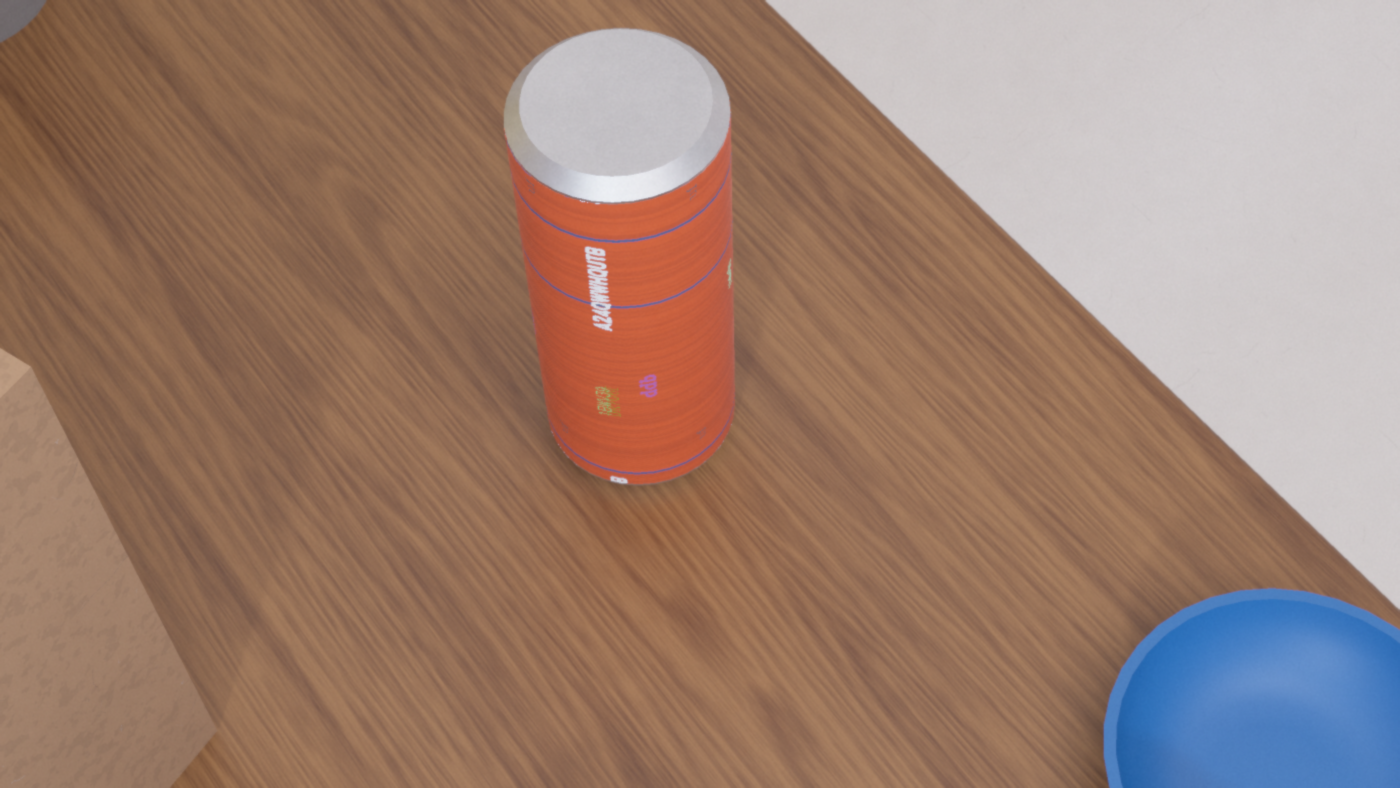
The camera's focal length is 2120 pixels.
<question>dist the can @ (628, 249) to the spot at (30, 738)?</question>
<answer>6.9 in</answer>
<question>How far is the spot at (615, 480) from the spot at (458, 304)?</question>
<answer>3.2 in</answer>
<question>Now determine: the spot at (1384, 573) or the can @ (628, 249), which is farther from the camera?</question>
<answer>the spot at (1384, 573)</answer>
